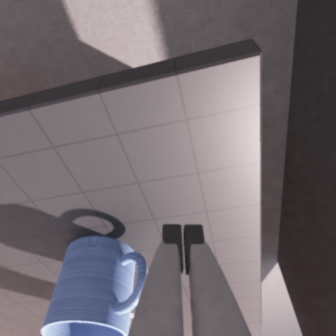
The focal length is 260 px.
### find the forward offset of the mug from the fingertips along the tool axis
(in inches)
1.4 in forward.

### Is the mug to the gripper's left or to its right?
Going by the photo, left.

